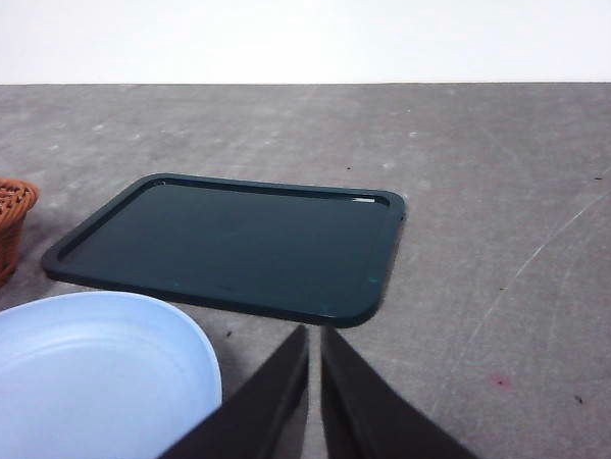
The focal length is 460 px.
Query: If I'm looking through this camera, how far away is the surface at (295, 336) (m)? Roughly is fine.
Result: It's roughly 0.11 m from the lens.
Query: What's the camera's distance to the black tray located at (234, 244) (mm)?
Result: Its depth is about 364 mm.
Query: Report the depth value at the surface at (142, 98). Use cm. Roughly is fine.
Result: Roughly 74 cm from the viewpoint.
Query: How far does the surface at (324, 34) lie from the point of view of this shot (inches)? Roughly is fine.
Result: That's 27 in.
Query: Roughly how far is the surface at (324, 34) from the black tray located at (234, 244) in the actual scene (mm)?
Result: Around 455 mm.
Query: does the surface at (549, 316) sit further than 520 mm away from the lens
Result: no
